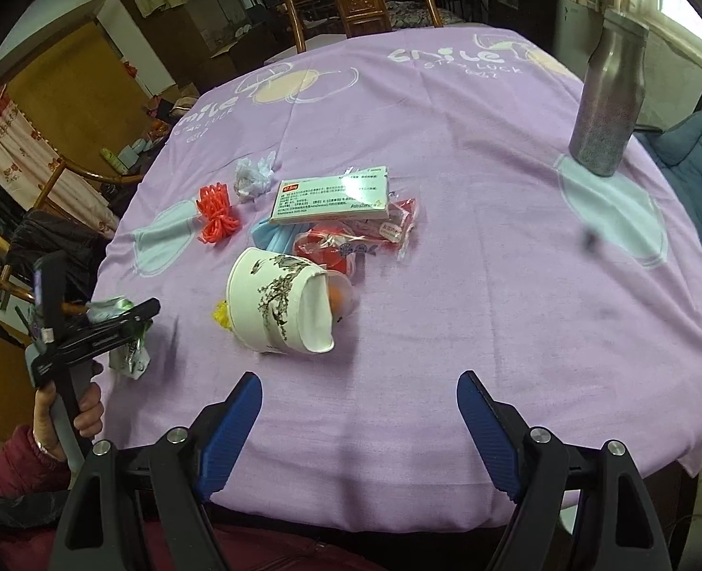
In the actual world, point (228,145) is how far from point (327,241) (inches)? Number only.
14.7

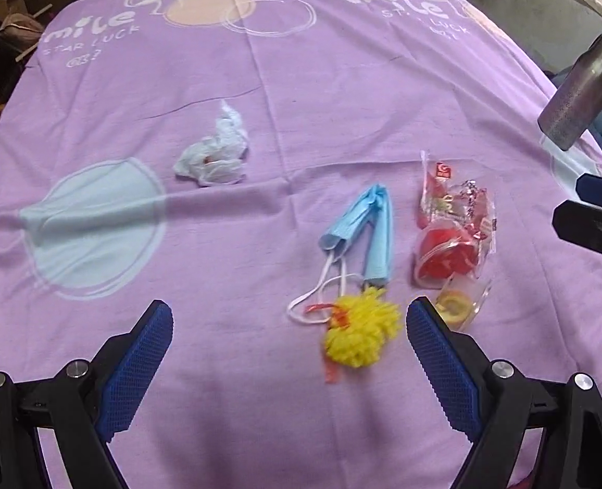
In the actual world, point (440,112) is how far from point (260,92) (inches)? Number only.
8.3

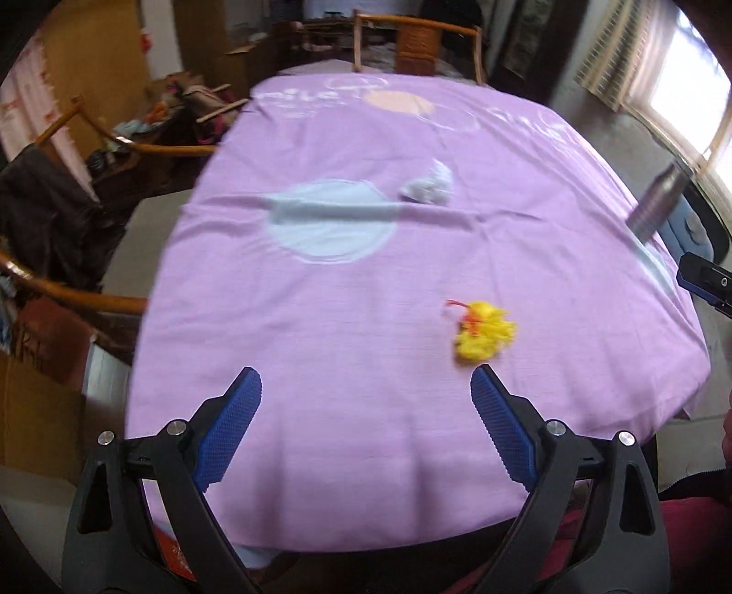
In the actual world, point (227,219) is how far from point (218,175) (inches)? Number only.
4.2

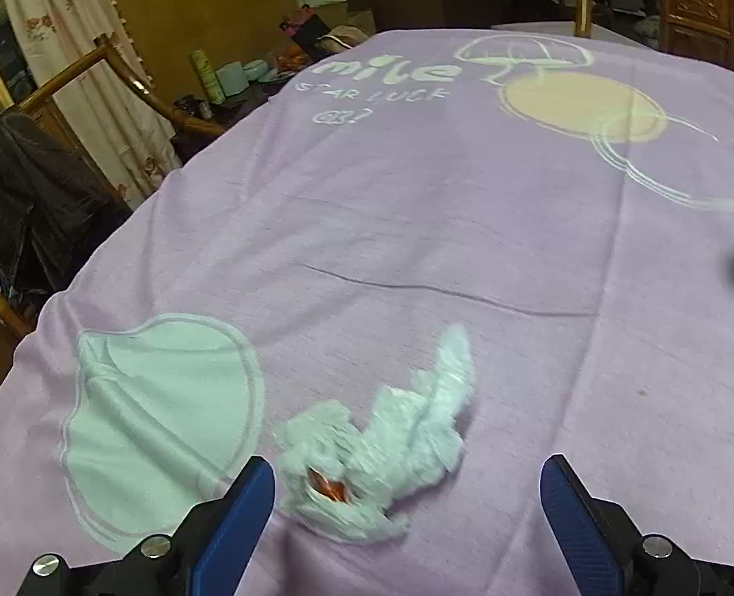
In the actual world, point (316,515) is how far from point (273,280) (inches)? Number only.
5.6

